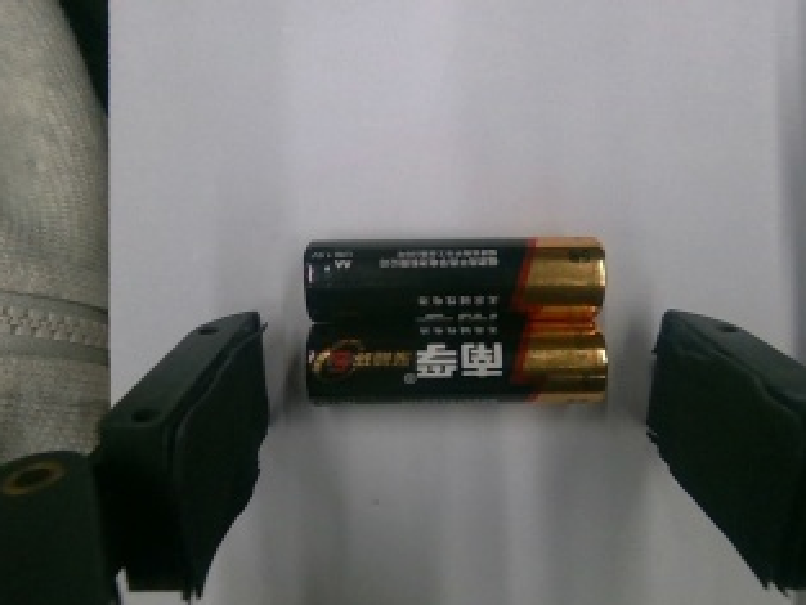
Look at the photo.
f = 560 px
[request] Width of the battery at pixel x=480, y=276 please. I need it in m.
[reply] Something like 0.013 m.
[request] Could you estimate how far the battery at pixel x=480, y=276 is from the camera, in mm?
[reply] Roughly 91 mm.
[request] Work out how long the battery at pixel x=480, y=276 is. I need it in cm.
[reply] 4.9 cm end to end.
